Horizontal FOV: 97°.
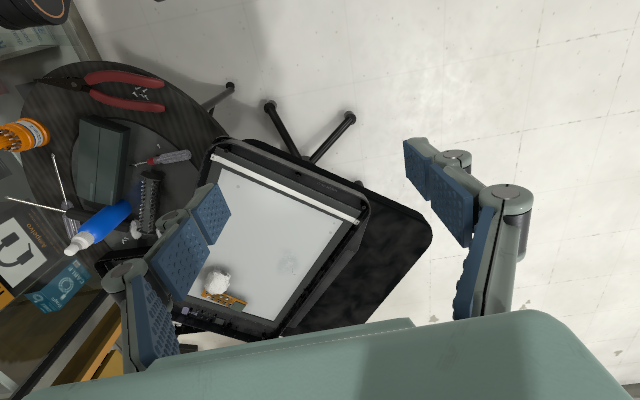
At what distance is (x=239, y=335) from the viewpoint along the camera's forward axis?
619 mm

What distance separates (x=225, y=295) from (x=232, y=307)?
0.033 m

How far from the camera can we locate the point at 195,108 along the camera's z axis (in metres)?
0.518

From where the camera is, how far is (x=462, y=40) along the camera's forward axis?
0.906 metres

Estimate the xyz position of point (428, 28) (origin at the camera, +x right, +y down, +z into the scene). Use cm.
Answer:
(34.0, -53.8, 88.8)

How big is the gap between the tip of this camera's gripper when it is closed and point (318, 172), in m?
0.306

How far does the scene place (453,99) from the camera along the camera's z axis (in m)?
0.994

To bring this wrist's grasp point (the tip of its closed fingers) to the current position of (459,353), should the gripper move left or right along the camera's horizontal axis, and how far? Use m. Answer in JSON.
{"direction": "right", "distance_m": 0.024}

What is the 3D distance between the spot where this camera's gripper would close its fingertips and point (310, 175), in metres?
0.262

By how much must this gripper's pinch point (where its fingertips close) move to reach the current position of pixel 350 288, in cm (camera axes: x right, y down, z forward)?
(6.8, 19.2, 41.8)

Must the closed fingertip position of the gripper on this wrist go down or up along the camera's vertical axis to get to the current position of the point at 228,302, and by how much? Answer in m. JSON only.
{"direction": "down", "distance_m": 0.213}

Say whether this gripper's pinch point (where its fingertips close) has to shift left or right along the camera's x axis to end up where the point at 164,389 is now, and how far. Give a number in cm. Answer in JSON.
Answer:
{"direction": "left", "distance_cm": 2.0}

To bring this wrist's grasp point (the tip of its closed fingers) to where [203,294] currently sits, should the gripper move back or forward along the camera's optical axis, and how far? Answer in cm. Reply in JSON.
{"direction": "forward", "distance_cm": 38.5}

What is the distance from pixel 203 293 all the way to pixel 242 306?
0.263 ft

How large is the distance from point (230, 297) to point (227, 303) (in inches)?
0.71

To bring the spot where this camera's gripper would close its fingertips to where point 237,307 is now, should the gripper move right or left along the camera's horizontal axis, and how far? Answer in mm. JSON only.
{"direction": "left", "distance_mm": 162}

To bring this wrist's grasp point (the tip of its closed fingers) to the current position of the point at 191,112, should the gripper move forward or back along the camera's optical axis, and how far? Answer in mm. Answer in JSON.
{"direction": "forward", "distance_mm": 351}

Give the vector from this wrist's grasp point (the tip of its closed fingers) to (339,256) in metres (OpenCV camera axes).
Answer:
(0.041, 0.112, 0.349)

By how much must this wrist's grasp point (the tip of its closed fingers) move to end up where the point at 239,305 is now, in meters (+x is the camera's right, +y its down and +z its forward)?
(-0.157, 0.220, 0.399)

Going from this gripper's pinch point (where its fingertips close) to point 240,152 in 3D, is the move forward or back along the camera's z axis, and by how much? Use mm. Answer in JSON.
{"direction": "forward", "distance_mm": 258}
